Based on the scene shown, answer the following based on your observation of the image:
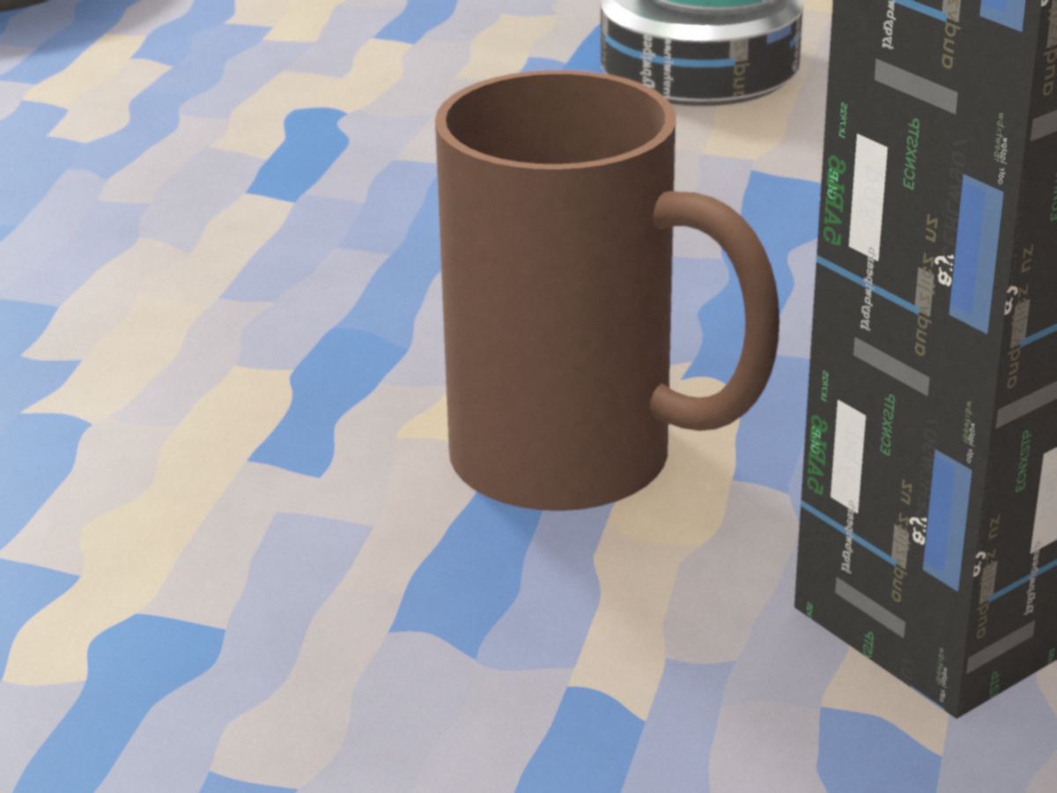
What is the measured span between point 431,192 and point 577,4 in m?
0.203

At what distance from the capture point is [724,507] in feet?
2.039

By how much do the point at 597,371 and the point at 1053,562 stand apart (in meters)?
0.139

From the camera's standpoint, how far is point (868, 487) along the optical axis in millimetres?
535

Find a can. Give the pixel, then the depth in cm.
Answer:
(702, 50), 85.2 cm

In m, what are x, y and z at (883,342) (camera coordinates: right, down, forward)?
(0.086, -0.013, 0.512)

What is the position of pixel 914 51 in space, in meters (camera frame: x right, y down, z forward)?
(0.086, -0.077, 0.471)

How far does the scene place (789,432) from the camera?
656 millimetres

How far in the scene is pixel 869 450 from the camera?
530mm

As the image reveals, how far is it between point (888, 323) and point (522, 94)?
0.159 metres

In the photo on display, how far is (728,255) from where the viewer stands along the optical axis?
1.903ft

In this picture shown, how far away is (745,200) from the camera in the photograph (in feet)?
2.606

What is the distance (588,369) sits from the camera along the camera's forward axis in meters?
0.597

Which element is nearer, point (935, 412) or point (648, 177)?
point (935, 412)

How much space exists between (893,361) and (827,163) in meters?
0.051

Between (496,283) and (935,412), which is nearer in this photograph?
(935,412)

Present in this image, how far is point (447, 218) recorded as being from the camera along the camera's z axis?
0.593 meters

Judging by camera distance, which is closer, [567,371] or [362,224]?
[567,371]
